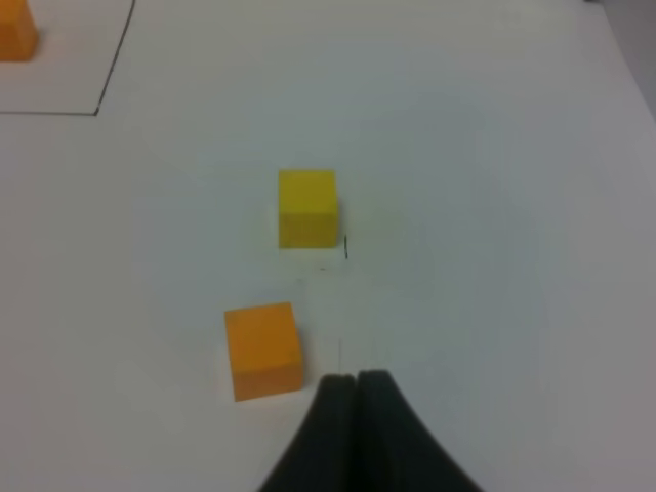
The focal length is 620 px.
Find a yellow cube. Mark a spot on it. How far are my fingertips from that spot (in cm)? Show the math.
Where the fingertips would meet: at (343, 402), depth: about 12.0 cm
Yellow cube: at (306, 208), depth: about 42.2 cm
Forward = object depth - fingertip depth = 42.2 - 12.0 = 30.2 cm
Right of the fingertips: about -1.8 cm
Down from the fingertips: about -5.6 cm
Total distance = sqrt(forward^2 + right^2 + down^2) = sqrt(30.2^2 + (-1.8)^2 + (-5.6)^2) = 30.8 cm
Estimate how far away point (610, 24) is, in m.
0.671
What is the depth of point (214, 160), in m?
0.495
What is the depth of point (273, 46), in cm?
59.5
